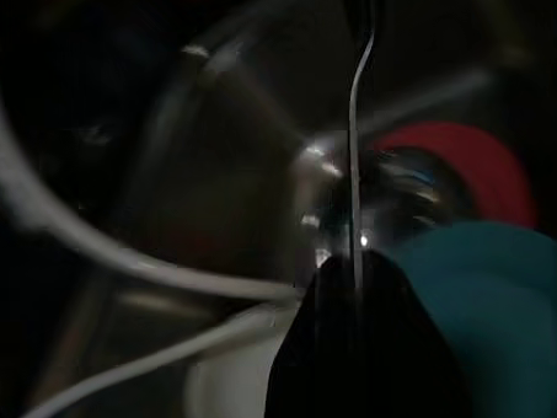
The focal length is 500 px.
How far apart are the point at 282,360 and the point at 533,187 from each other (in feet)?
1.192

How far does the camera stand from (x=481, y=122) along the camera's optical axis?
469 millimetres

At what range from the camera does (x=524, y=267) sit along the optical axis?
271 mm

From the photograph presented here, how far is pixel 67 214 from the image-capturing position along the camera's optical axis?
0.955 ft

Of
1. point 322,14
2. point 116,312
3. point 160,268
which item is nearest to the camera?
point 160,268

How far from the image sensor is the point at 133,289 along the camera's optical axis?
391mm

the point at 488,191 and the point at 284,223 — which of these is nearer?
the point at 488,191

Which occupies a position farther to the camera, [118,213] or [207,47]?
[207,47]

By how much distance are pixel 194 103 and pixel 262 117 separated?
0.078m

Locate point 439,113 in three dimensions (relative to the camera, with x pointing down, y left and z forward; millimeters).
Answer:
(-101, -171, 514)

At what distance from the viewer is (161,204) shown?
0.444 meters

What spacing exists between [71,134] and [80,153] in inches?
1.57

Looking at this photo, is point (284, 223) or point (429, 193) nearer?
point (429, 193)

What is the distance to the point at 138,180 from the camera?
44.6cm

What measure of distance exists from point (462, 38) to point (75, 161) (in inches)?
15.90

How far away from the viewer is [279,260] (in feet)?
1.669

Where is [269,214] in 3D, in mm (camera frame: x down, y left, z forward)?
(5, 8, 528)

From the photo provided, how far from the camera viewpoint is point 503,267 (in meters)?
0.280

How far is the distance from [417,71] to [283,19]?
15.1cm

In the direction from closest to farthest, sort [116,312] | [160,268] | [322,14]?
[160,268] < [116,312] < [322,14]

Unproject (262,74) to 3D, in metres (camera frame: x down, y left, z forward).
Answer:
(-0.144, 0.017, 0.532)

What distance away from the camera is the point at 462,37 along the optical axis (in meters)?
0.476

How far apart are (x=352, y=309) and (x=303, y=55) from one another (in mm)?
467
